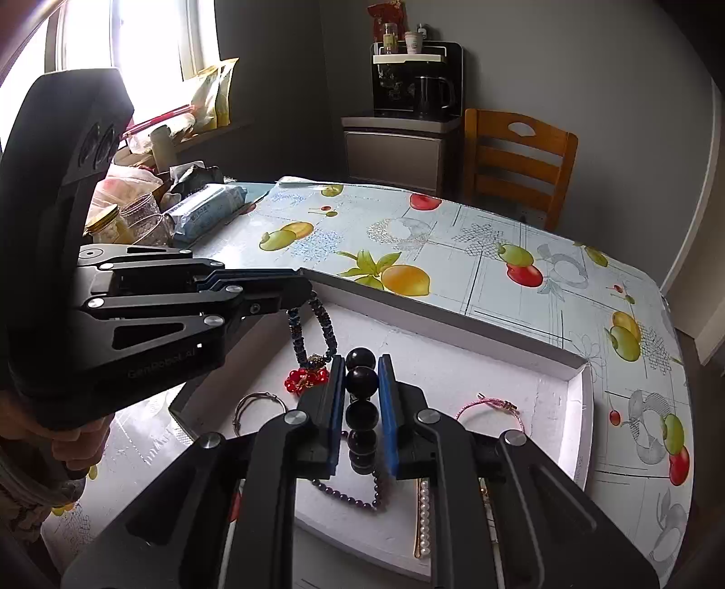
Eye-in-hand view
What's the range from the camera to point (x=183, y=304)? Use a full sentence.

In this image, the depth of point (x=183, y=304) is roughly 3.6in.

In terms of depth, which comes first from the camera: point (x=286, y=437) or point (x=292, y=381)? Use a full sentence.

Of point (x=286, y=437) and point (x=292, y=381), the one in front from the camera's view is point (x=286, y=437).

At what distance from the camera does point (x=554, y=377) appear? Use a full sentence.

From the viewpoint of this photo, point (x=554, y=377) is 8.0in away.

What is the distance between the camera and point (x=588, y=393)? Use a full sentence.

The distance from the camera to point (x=588, y=393) is 6.1in.

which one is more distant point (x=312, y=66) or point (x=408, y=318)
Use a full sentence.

In this photo, of point (x=312, y=66) and point (x=408, y=318), the more distant one is point (x=312, y=66).

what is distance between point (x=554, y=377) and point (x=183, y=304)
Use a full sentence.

Between point (x=554, y=377) and point (x=183, y=304), the distance is 11.0in.

